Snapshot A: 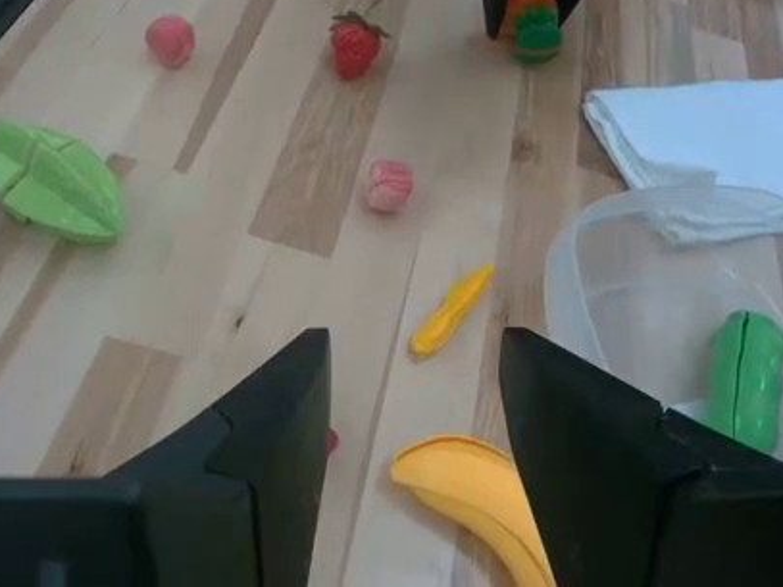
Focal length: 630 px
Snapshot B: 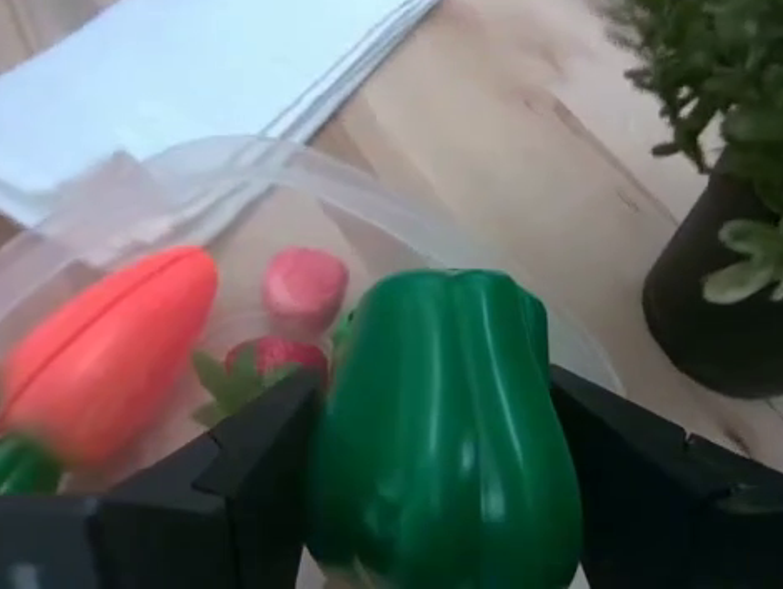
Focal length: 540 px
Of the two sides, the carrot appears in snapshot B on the left.
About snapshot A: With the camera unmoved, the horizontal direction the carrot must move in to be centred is left.
